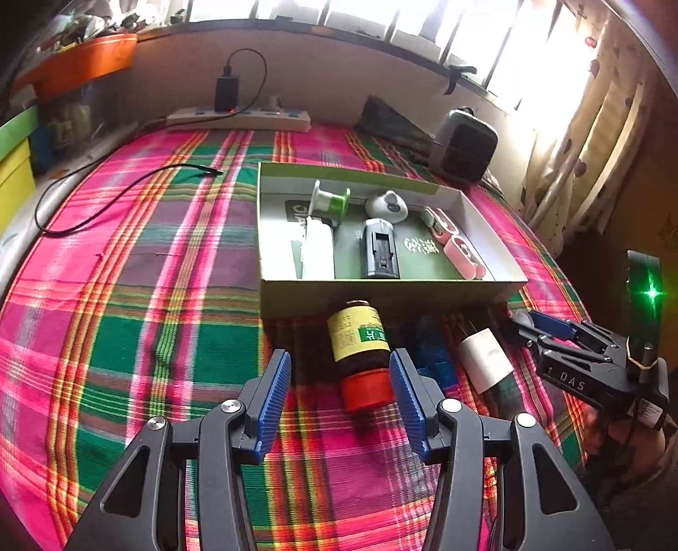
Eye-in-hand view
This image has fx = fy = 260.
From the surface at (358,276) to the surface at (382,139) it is 16.9 in.
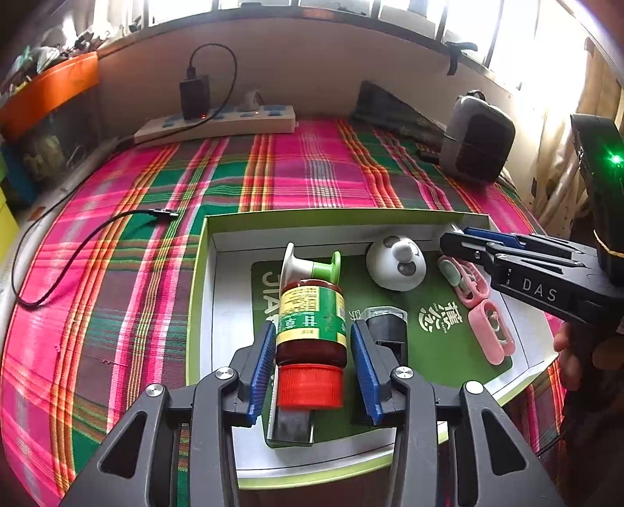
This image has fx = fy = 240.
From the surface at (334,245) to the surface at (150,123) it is 14.9 in.
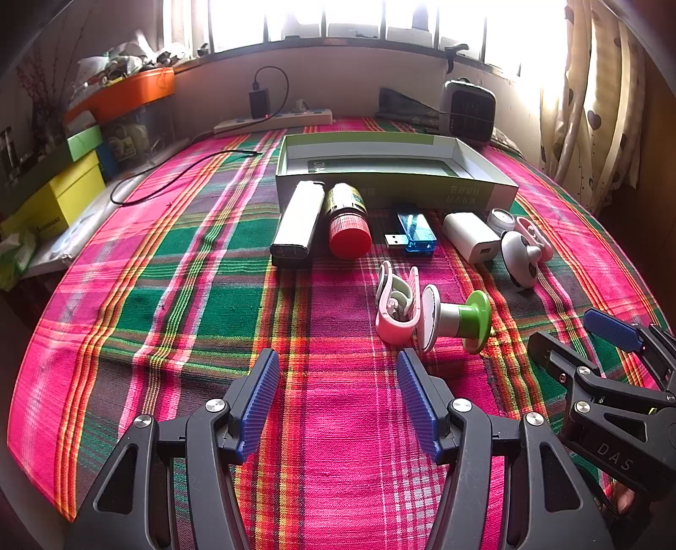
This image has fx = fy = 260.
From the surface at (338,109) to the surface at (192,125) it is 15.1 in.
